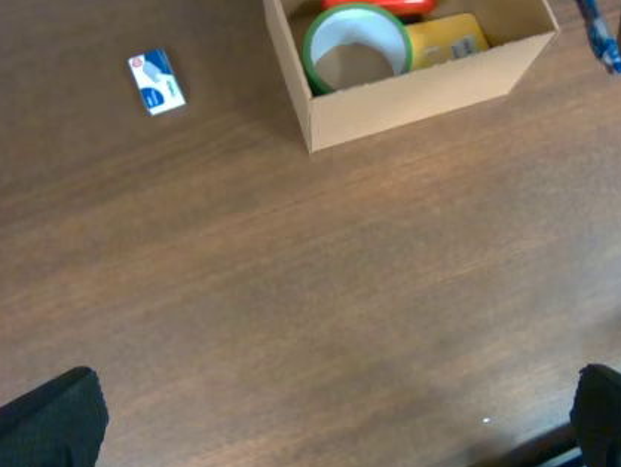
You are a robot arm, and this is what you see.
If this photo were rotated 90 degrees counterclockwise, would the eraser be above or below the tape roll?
below

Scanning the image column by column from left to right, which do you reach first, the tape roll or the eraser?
the eraser

